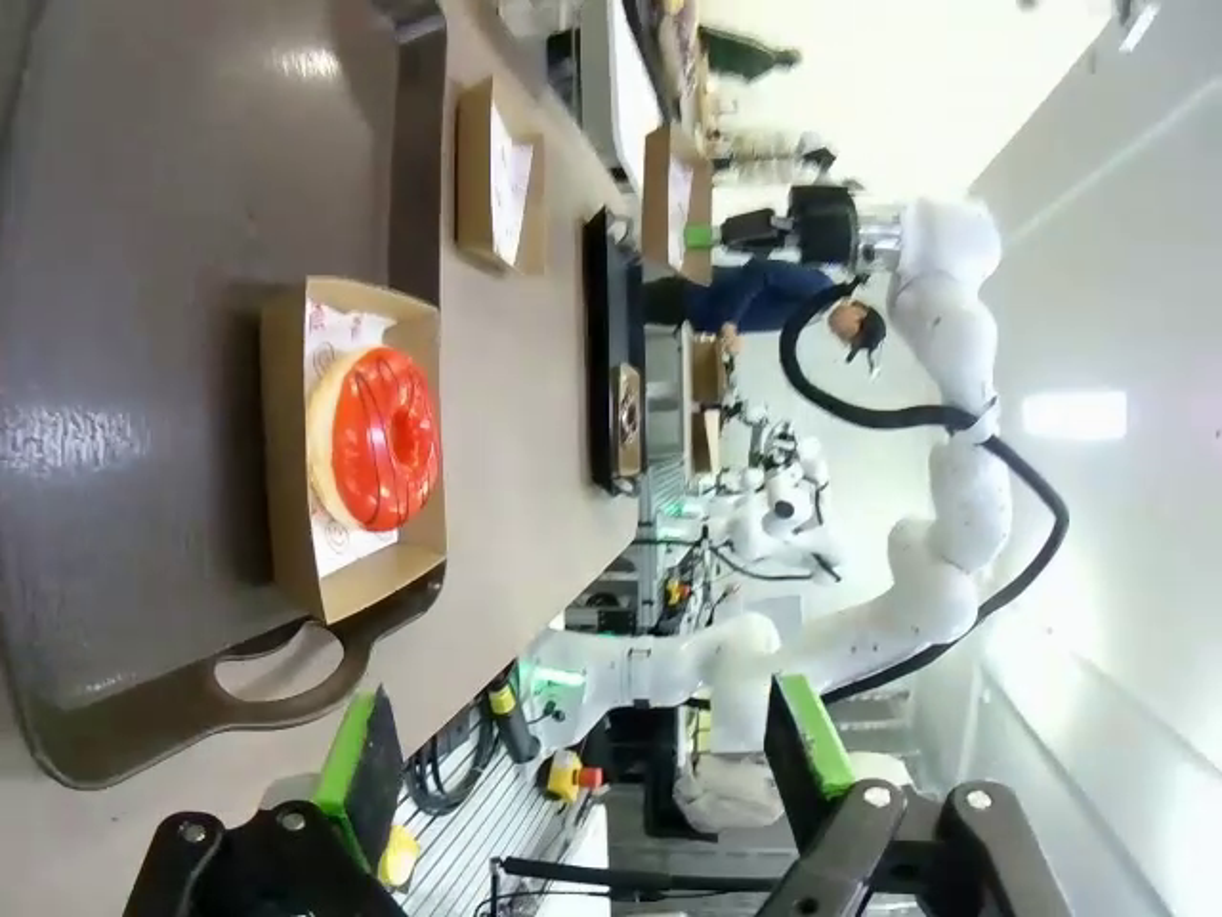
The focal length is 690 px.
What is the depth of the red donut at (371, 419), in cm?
32.6
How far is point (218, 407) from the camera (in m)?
0.251
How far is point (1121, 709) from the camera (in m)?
2.197
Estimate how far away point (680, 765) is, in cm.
302.3
